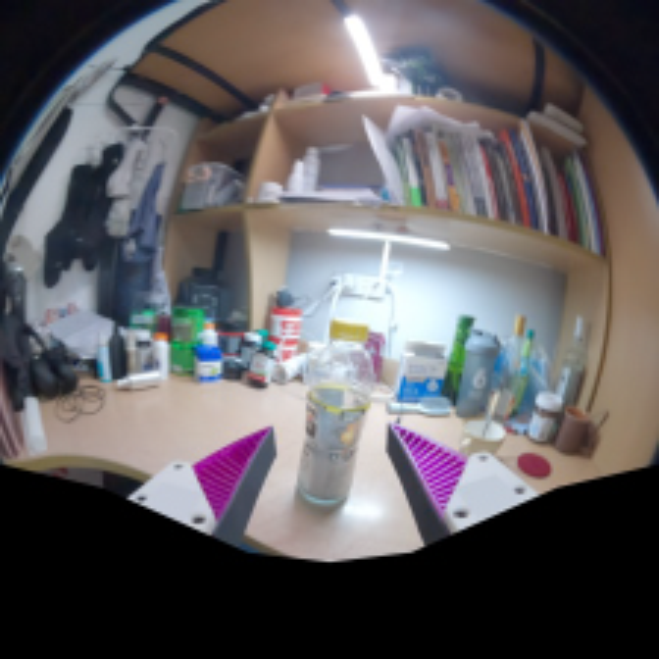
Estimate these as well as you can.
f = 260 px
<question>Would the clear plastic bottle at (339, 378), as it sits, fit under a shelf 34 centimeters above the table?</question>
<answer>yes</answer>
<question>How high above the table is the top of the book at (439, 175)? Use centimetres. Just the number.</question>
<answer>71.2</answer>
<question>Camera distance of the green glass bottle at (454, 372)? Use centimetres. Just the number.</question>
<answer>64.5</answer>
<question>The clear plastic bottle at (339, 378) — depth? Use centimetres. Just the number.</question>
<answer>24.8</answer>
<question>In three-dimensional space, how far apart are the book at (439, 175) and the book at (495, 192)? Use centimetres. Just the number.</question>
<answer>15.0</answer>
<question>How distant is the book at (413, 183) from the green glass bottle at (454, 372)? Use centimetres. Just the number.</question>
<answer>50.7</answer>
